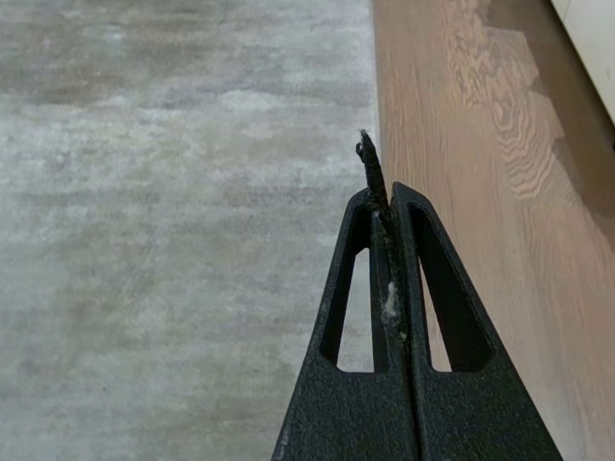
Is the spot at 2,113 more than 1 m from where the picture was taken?
yes
If I'm looking through this camera, how far away is the spot at 493,2, in metres? Number only.
1.61
Find the distance between the spot at 493,2 and the spot at 120,98. (Unit: metres) Number only.
1.10
